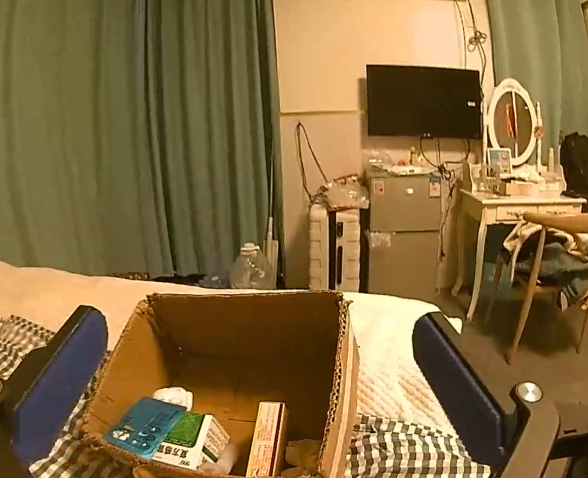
**Where in the image do you see the small fridge, and how far from the camera (in centimetres)? (Use 'not visible' if it's out of view.)**
(x=405, y=234), 184cm

**Which is nearer in depth, the open cardboard box @ (x=244, y=296) or the spot at (x=172, y=207)? (Use 'not visible' if it's out of view.)**
the open cardboard box @ (x=244, y=296)

**Next, the distance between the teal blister pack @ (x=143, y=425) and the spot at (x=17, y=285). (Use 'not visible' if it's out of view.)**
64cm

